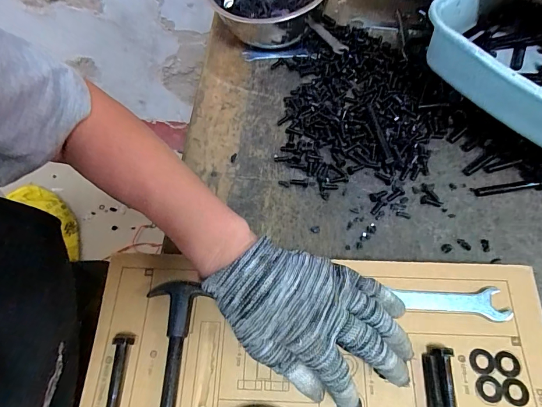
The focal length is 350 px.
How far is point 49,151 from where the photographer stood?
283 mm

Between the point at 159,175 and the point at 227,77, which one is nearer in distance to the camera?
the point at 159,175

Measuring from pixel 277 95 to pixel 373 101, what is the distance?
0.402ft

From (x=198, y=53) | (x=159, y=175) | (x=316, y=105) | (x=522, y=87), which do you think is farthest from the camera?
(x=198, y=53)

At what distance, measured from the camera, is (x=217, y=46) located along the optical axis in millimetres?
503

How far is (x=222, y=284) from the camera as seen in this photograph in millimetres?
258

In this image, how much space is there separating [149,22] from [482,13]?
0.698 meters

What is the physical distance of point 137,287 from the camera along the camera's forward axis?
1.018ft

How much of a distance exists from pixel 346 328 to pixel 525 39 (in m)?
0.443

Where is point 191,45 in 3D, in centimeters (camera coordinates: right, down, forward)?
(-19.9, -39.4, 87.9)

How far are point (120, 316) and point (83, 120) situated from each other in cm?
16.6

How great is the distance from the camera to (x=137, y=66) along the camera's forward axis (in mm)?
949

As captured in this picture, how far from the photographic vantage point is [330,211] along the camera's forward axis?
1.244 feet

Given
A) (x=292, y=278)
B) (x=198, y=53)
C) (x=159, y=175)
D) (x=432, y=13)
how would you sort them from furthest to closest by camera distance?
(x=198, y=53), (x=432, y=13), (x=159, y=175), (x=292, y=278)

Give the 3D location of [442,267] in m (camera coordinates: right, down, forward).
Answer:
(0.156, 0.058, 0.320)

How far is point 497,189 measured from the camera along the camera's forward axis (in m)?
0.394

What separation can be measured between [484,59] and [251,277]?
11.78 inches

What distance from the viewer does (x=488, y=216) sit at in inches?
14.97

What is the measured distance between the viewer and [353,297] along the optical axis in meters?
0.264

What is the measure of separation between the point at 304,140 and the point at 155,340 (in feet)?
0.862

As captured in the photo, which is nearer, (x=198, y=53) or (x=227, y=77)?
(x=227, y=77)

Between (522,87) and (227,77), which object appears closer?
(522,87)

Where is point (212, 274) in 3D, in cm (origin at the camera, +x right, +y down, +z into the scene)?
(-4.3, 5.2, 26.0)
